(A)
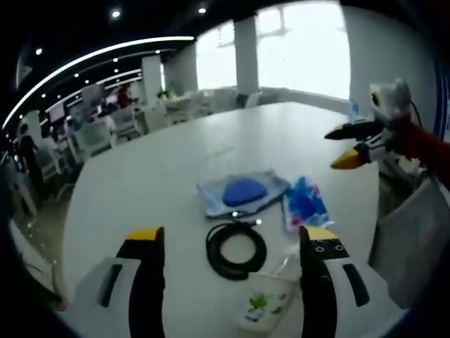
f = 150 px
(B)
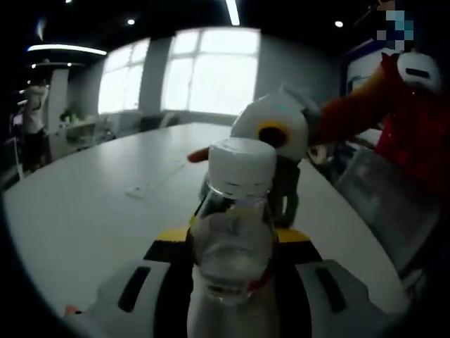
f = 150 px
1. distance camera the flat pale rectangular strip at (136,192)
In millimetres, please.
307
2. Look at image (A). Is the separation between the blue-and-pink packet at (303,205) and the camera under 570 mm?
yes
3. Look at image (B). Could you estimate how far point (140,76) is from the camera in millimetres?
2380
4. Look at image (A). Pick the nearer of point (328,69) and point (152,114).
point (328,69)
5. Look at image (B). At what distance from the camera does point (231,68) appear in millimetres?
2212
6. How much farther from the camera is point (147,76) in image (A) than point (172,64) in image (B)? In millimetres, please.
1821
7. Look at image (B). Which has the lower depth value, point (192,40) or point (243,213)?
point (243,213)
